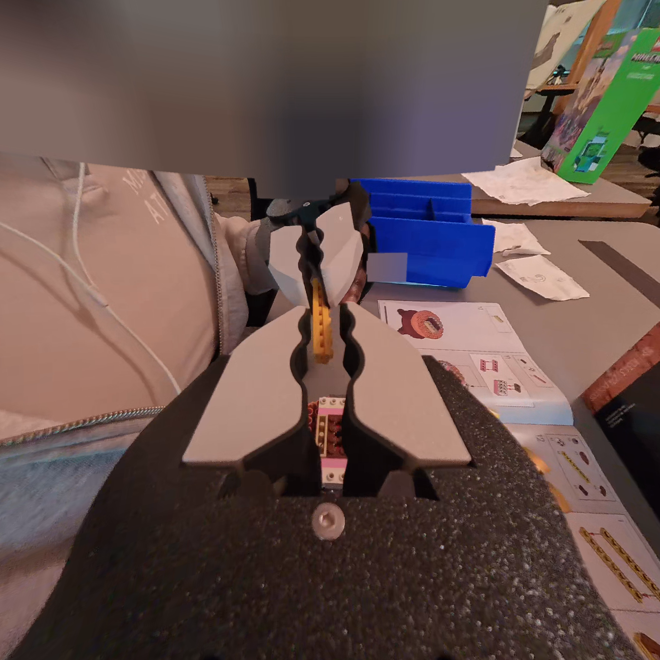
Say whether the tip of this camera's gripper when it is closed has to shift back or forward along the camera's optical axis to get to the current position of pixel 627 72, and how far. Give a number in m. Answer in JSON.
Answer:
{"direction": "forward", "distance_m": 0.414}

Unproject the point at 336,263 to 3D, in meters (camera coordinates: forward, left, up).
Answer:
(0.162, -0.004, 0.039)

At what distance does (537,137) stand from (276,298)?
15.575 ft

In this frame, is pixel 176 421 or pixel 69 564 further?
pixel 176 421

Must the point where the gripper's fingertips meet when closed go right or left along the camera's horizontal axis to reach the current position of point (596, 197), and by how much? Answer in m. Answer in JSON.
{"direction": "right", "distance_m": 0.605}

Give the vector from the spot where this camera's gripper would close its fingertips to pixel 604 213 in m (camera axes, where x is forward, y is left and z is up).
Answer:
(0.472, -0.611, 0.248)

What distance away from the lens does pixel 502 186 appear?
62.4 centimetres

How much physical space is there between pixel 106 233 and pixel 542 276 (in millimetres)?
563

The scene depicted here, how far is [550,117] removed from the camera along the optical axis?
3590 millimetres

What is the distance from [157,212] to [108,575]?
0.228 meters

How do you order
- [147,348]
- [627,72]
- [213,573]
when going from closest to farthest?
[213,573]
[147,348]
[627,72]

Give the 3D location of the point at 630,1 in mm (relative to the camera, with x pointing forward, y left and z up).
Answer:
(3896, -4224, 4621)

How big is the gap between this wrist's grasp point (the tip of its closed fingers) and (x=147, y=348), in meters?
0.114

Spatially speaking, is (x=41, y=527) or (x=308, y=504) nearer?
(x=308, y=504)

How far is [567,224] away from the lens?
609 millimetres

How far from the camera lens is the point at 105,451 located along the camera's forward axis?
5.18 inches

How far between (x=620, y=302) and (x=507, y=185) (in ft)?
1.199

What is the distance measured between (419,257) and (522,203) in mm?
369

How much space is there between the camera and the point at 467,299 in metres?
0.419

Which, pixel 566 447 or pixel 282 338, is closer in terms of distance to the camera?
pixel 282 338

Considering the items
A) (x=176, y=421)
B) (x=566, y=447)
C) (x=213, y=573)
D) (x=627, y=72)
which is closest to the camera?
(x=213, y=573)

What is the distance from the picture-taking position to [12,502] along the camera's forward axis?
0.110m

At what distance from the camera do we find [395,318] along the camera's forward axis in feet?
1.277

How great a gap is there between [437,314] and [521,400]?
0.154 metres

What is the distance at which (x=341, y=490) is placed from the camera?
18.0 centimetres

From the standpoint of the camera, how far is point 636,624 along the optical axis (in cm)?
17.5

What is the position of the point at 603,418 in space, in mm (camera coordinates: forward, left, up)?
(267, -264, -85)
